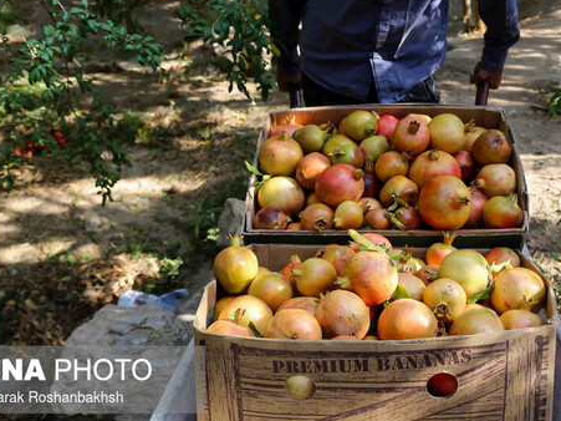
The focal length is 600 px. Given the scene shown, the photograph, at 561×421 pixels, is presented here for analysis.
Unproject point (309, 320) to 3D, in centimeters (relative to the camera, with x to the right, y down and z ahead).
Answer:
(8, 29, 158)

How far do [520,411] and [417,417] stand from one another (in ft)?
0.85

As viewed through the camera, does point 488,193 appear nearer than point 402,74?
Yes

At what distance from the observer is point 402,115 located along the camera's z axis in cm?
266

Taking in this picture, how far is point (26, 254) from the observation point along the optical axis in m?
5.10

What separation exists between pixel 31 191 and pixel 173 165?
1328mm

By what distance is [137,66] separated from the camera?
26.4ft

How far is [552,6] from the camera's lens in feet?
33.5

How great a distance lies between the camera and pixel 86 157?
4.33 m

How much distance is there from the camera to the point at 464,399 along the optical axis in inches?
56.2

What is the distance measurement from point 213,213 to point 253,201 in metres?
2.94

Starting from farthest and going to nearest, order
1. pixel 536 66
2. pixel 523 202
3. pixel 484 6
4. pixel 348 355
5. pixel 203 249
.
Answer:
pixel 536 66, pixel 203 249, pixel 484 6, pixel 523 202, pixel 348 355

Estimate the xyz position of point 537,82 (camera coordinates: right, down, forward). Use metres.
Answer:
(3.01, -1.49, 6.84)

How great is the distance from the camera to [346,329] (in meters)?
1.61

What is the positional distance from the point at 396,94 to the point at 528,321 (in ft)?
5.05

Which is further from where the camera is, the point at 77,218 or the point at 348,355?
the point at 77,218

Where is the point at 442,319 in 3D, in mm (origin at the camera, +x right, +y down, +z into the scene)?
(459, 309, 1667)

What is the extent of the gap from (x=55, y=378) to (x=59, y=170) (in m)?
2.83

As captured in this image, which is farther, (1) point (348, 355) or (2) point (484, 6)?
(2) point (484, 6)

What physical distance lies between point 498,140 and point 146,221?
3.77m

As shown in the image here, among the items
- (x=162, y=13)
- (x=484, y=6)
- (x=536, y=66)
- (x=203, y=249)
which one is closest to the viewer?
(x=484, y=6)

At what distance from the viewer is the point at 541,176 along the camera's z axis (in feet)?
15.9

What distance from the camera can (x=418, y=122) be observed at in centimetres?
233
